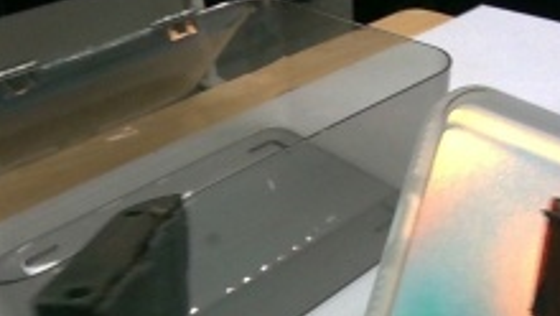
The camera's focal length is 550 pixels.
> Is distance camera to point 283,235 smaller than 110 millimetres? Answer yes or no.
no
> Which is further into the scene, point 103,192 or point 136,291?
point 103,192
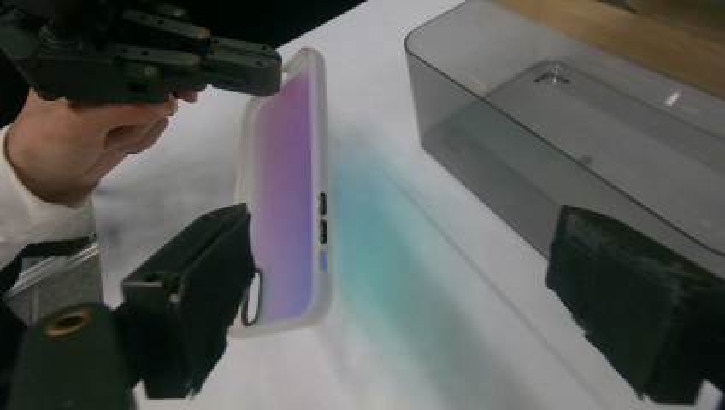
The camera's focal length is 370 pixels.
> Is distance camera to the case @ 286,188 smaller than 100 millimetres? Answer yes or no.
no
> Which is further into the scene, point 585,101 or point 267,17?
point 267,17
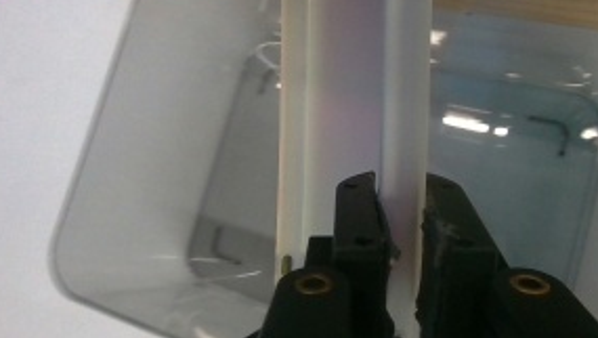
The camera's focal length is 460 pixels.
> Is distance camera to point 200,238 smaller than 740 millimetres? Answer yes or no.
yes
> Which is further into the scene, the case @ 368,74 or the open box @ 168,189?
the open box
